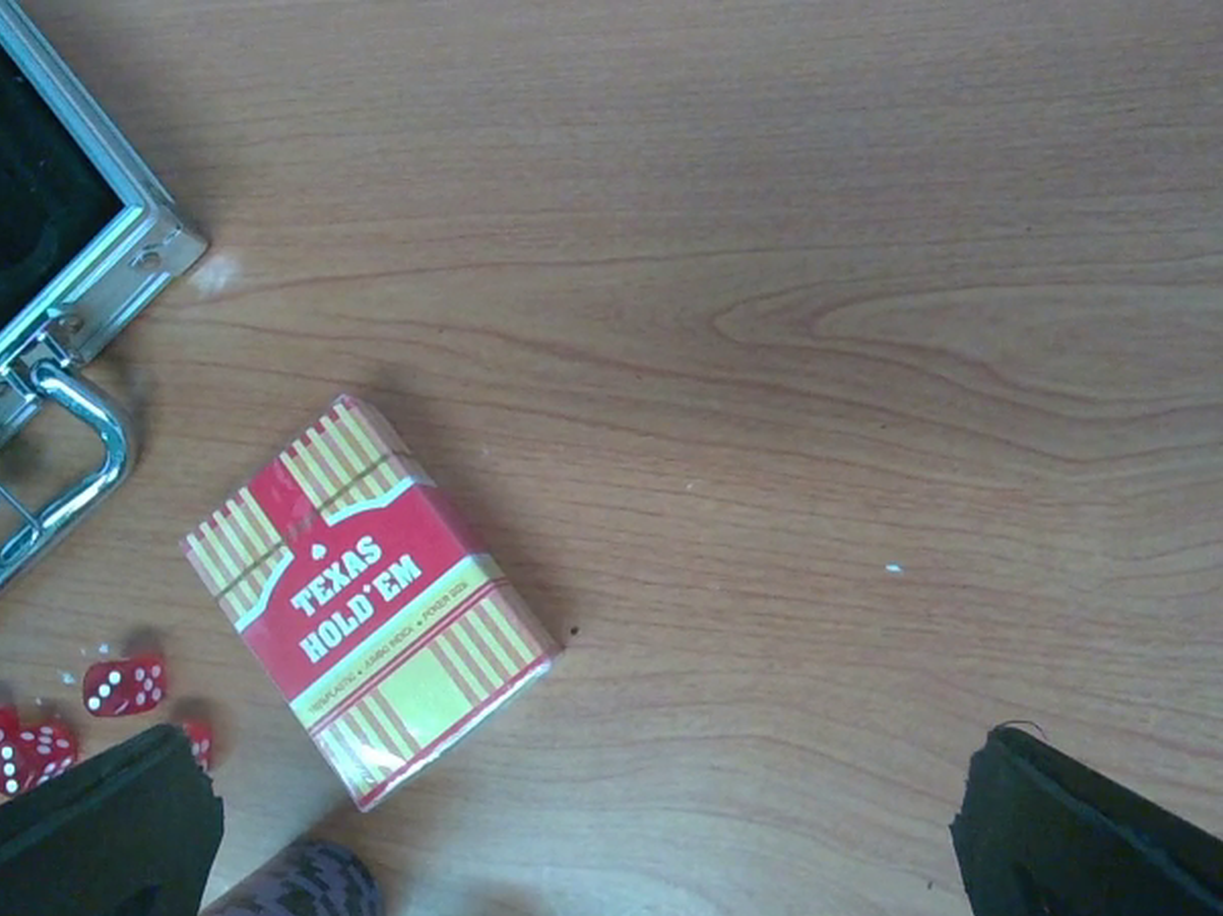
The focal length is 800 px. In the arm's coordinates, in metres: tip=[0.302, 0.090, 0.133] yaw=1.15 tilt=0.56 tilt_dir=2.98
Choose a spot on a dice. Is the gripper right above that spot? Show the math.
Dice: at (37, 752)
Going straight down, the gripper lands at: (658, 650)
Offset right in the image ≈ -0.184 m
Offset up in the image ≈ -0.034 m
Image right, in the arm's axes = (cos(yaw), sin(yaw)) = (cos(1.15), sin(1.15)) = (0.408, 0.913)
Image up, in the arm's axes = (-sin(yaw), cos(yaw)) = (-0.913, 0.408)
Move = offset right * image right + offset up * image up = -0.184 * (0.408, 0.913) + (-0.034) * (-0.913, 0.408) = (-0.044, -0.182) m
Goal = tip + move = (0.302, 0.090) + (-0.044, -0.182) = (0.258, -0.092) m
Length of the move = sqrt((-0.044)^2 + (-0.182)^2) = 0.187 m
Lined up (within 0.02 m)? 0.187 >= 0.02, so no
